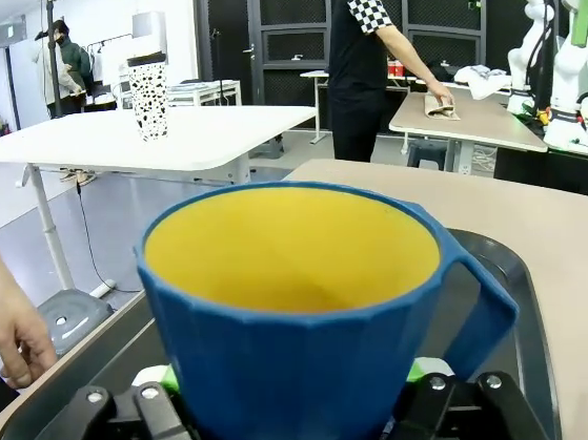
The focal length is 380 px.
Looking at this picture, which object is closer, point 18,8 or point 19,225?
point 19,225

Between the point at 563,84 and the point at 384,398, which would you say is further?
the point at 563,84

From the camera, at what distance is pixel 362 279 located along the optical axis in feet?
0.40

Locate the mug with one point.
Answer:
[302,316]

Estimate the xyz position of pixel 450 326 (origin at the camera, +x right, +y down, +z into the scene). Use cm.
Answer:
(10.2, 6.9, 22.6)

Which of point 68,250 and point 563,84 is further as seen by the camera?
point 68,250

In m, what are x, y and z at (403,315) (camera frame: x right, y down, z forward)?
(0.020, 0.017, 0.066)

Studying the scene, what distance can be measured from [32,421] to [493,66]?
4496 mm

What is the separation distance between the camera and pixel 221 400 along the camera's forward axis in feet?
0.24

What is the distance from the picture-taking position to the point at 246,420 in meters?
0.07

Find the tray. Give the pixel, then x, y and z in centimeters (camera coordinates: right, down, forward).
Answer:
[528, 285], at (17.3, 4.7, 24.1)

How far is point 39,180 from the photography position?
4.012 feet

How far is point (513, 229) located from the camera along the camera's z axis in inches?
13.79

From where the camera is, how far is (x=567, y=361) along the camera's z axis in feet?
0.61

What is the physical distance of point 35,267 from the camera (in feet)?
6.21

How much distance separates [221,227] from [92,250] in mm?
2252

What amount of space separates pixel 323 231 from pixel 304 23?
460.4cm

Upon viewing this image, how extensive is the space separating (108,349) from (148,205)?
2.58 m

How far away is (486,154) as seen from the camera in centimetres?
288.1
